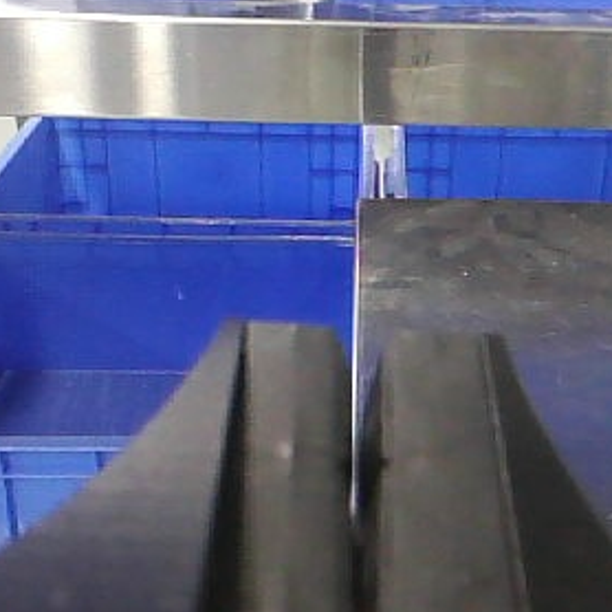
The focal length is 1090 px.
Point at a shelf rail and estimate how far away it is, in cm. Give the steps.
Position in the image: (315, 62)
Opposite edges: (357, 122), (359, 21)
Size in pixels = √((359 − 357)² + (122 − 21)²) = 101 px
Real size ≈ 5.7 cm
Depth = focal length × real size ÷ size in pixels = 1090 × 5.7 ÷ 101 = 61.5 cm
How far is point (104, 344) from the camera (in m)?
1.155
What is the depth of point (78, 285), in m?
1.127
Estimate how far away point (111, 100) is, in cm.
59.9
